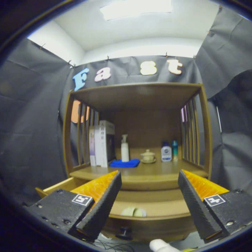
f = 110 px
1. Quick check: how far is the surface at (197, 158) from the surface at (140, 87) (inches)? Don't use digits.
Fifteen inches
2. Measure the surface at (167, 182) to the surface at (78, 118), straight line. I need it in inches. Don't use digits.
Nineteen inches
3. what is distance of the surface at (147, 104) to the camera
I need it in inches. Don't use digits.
Twenty-two inches
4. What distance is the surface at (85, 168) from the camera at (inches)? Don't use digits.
Nineteen inches
